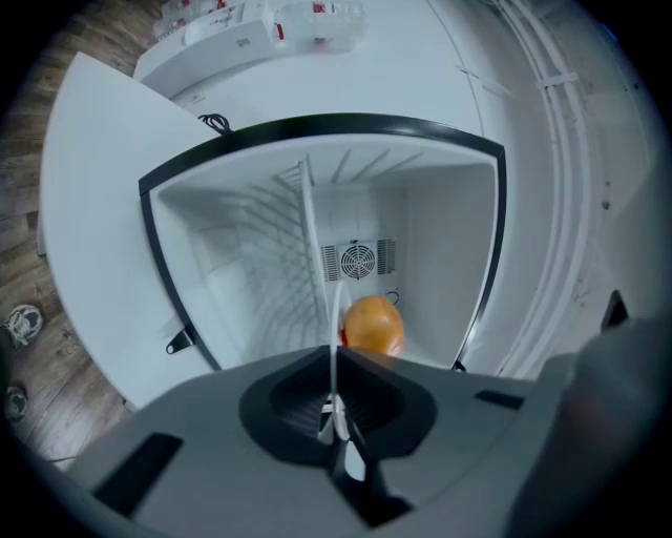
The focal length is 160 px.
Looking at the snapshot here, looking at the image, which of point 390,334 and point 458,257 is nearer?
point 390,334

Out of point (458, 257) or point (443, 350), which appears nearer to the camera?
point (458, 257)

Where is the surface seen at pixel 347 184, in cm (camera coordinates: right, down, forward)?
(2.5, -17.2, 30.0)

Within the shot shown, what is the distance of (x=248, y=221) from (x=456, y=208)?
391 millimetres

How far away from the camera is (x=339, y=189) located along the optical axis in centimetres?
31.0

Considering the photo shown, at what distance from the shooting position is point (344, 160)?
15.7 centimetres

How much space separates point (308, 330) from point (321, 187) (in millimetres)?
351

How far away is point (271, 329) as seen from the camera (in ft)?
1.292

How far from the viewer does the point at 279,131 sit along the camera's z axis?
4.14 inches

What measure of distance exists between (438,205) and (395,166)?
0.119 metres

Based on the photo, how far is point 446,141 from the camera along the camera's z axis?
0.114 metres

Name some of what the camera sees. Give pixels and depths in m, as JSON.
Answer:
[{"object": "round fan grille", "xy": [357, 261], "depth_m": 0.363}]

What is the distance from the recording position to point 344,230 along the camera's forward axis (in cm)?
34.5

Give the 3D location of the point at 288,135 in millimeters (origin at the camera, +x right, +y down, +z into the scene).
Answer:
(-39, -113, 107)

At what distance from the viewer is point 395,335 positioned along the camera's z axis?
0.141 metres

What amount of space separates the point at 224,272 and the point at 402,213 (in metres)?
0.385

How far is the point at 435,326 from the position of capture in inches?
11.52

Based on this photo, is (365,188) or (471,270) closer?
(471,270)
